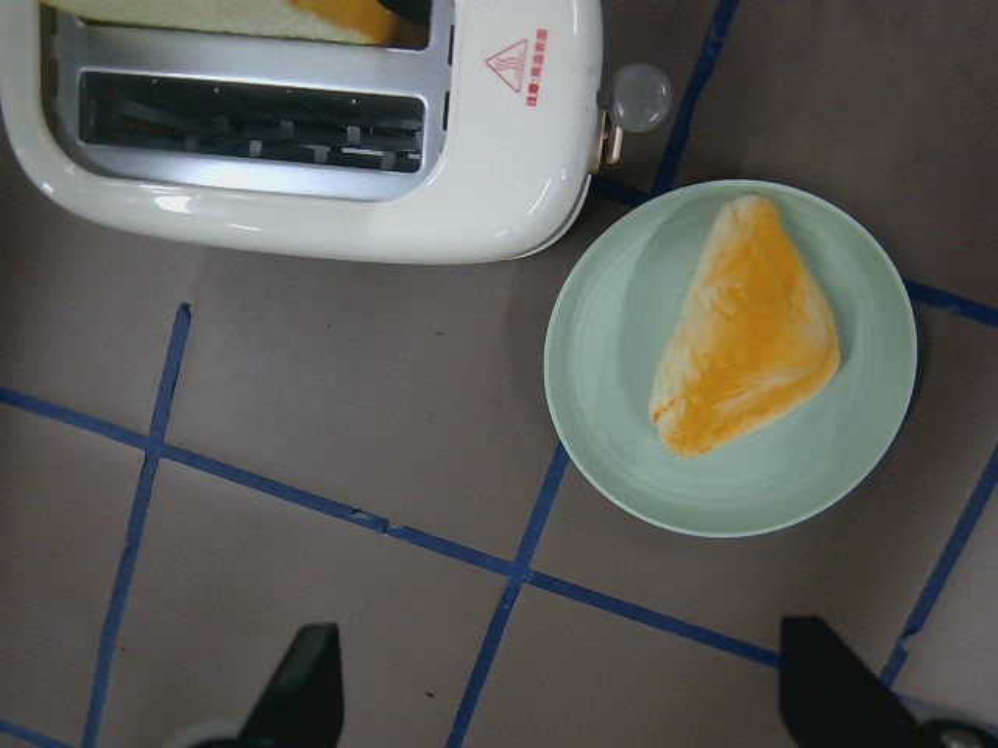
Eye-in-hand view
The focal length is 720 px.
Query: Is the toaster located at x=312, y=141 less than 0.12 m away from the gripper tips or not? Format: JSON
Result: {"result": false}
